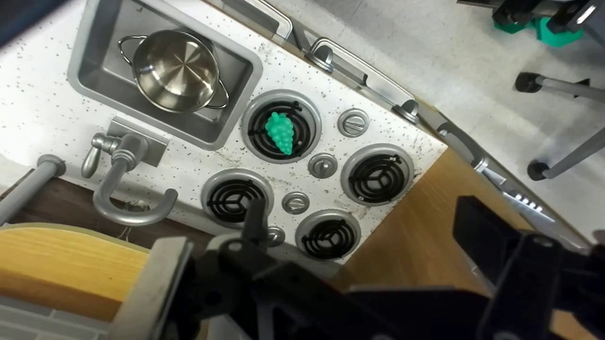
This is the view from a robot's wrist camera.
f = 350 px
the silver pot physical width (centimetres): 12.7
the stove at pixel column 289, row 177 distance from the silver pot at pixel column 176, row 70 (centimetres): 25.8
